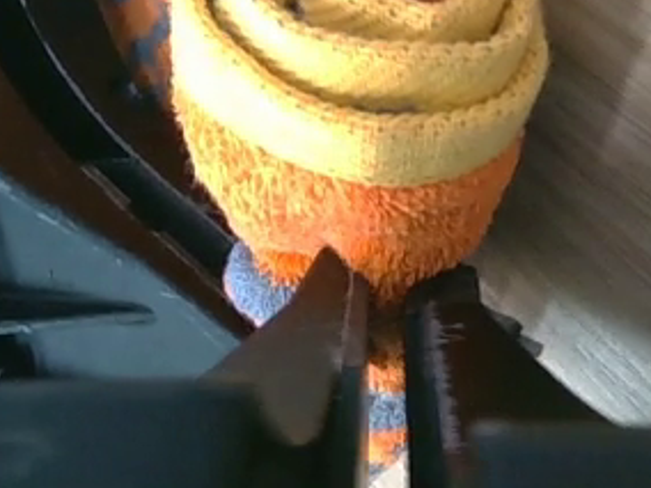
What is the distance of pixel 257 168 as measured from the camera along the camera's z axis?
0.115 metres

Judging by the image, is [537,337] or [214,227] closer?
[537,337]

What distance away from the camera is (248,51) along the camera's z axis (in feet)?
0.363

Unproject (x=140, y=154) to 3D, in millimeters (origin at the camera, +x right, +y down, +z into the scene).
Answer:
(-38, -19, 190)

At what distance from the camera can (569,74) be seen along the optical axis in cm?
11.3

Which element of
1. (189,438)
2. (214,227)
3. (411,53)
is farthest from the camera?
(214,227)

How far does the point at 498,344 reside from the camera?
0.309 feet

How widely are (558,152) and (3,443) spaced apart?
9.8 centimetres

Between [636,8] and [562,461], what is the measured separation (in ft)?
0.248

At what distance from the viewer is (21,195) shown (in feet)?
0.569

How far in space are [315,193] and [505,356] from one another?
34mm

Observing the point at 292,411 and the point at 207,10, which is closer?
the point at 292,411

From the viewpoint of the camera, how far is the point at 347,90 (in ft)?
0.339

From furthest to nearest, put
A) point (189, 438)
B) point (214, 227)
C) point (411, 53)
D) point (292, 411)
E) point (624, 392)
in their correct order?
1. point (214, 227)
2. point (624, 392)
3. point (411, 53)
4. point (292, 411)
5. point (189, 438)

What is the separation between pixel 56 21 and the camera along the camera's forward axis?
197 millimetres

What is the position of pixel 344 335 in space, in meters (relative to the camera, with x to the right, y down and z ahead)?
(0.002, 0.010, 0.099)

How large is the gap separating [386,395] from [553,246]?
0.033 meters

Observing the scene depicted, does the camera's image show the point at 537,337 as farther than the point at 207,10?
Yes

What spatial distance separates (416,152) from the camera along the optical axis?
0.105 meters

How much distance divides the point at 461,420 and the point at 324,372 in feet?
0.060

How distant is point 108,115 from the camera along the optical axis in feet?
0.635

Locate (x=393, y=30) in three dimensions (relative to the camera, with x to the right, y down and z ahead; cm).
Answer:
(0.8, -2.5, 10.4)

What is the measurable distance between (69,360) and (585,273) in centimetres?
11.3
